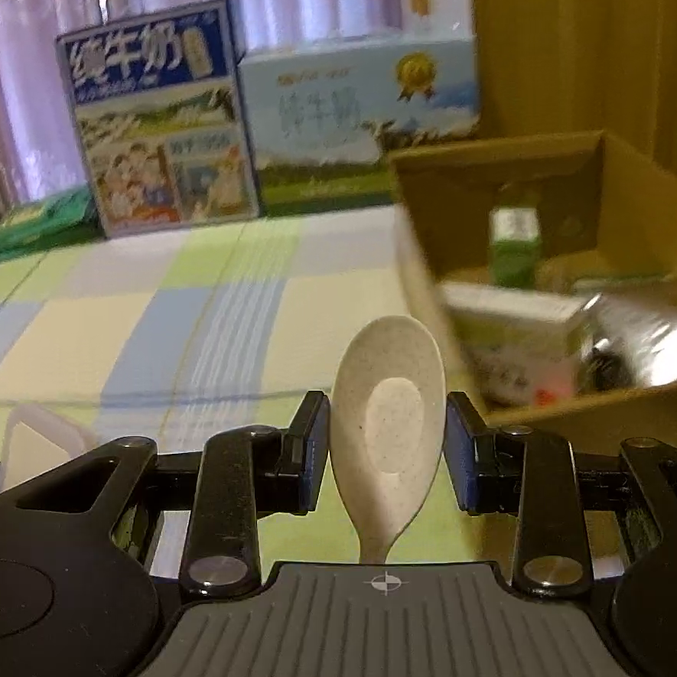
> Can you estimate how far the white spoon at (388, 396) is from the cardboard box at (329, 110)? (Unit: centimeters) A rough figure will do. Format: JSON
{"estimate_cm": 55}
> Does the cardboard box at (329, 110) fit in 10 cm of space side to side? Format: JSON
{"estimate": false}
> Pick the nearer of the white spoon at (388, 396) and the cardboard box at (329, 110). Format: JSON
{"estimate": "white spoon"}
